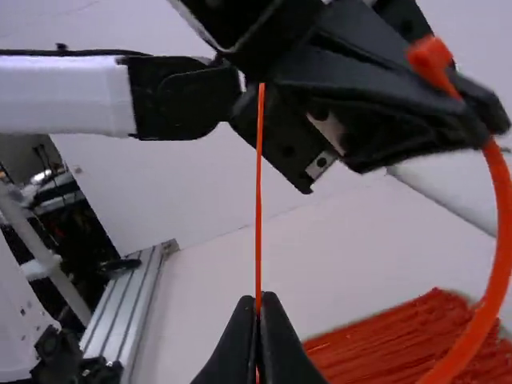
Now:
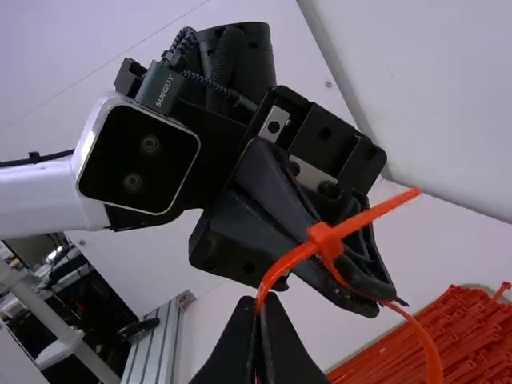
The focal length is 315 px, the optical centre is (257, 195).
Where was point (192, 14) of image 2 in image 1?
out of view
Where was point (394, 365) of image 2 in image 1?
[365, 348]
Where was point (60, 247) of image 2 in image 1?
[49, 171]
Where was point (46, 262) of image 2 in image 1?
[31, 183]
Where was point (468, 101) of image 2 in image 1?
hidden
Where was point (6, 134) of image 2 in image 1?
[17, 38]
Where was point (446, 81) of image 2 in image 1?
hidden
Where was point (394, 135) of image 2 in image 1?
hidden
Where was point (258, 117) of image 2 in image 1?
moved
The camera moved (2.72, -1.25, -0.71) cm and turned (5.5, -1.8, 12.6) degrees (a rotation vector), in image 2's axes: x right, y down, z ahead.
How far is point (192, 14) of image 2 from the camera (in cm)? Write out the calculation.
Same point in image 1: out of view, so can't triangulate
Estimated depth ≈ 68.3 cm
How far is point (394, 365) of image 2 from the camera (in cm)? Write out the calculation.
Same point in image 1: (365, 348)
Lens distortion: small
Corrected for the turn = (365, 348) rotated by (-5.5, 1.8, -12.6) degrees = (418, 359)
Shift in x = 418 - 394 = 24 px
Pixels from centre = 418 - 257 = 161 px
Depth = (focal length × move right - pixels from centre × move ahead) / shift = (315 × 2.72 - 161 × (-0.71)) / 24 = (856.8 - (-114.31)) / 24 = 971.11 / 24 = 40.5 cm
